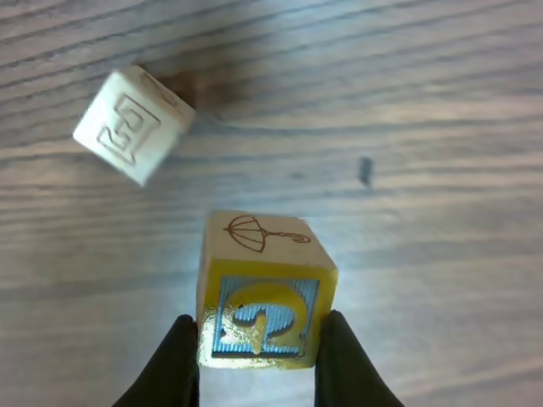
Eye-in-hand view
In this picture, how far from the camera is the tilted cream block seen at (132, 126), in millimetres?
I'd say 124 millimetres.
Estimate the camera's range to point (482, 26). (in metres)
Approximately 0.149 metres.
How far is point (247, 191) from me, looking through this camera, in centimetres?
I'd estimate 17.0 centimetres.
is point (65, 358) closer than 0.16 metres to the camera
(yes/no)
no
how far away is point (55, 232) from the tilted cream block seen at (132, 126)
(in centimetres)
About 8.4 centimetres apart.
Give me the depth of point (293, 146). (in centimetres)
The camera is 16.3 centimetres from point (293, 146).
